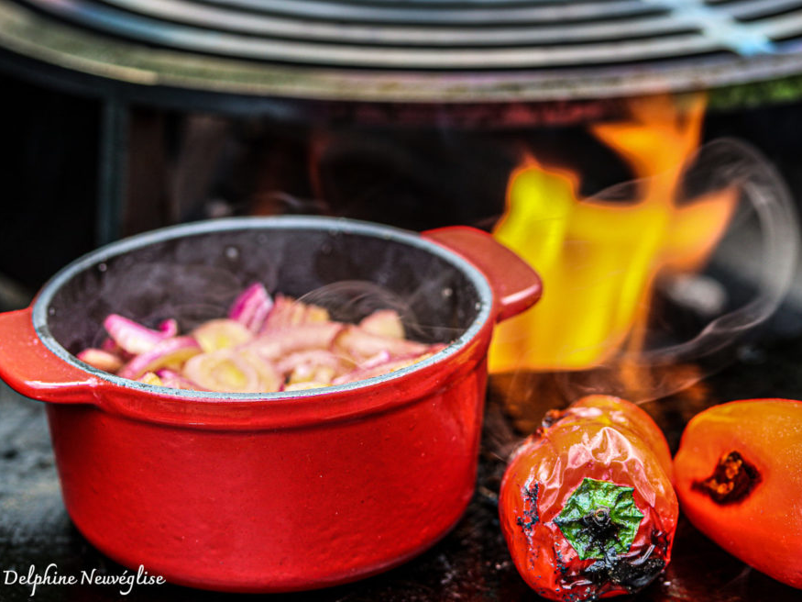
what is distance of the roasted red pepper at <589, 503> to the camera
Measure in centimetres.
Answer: 38.9cm.
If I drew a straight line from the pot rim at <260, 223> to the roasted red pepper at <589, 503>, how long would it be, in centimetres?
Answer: 15.5cm.
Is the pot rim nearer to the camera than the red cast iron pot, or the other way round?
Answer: The red cast iron pot.
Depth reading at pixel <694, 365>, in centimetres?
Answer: 53.9cm.
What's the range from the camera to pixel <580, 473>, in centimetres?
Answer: 39.4cm.
